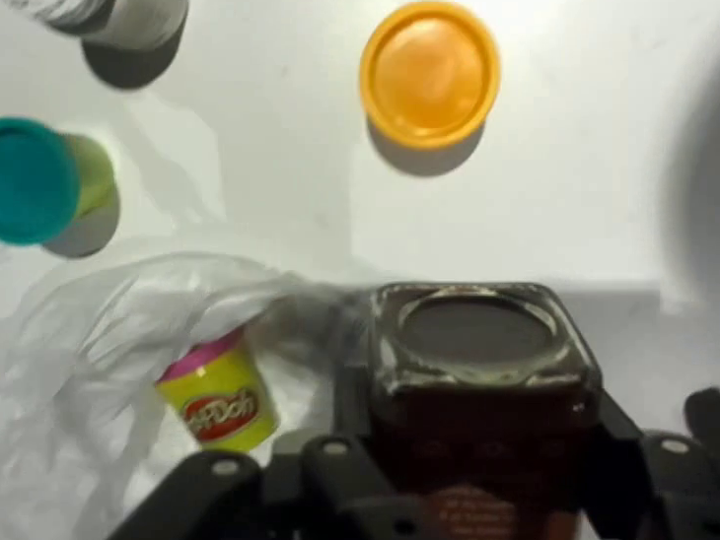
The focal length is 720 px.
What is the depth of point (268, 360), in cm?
34.1
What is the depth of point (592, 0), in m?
0.296
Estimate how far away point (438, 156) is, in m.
0.319
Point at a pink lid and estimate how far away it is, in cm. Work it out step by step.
Pixel: (212, 350)
Edges: (158, 379), (242, 332)
Apparent size = √((242 − 158)² + (379 − 332)²) = 96 px
Physical size ≈ 4.2 cm
Distance from the camera = focal length × physical size / apparent size = 720 × 4.2 / 96 = 31.5 cm
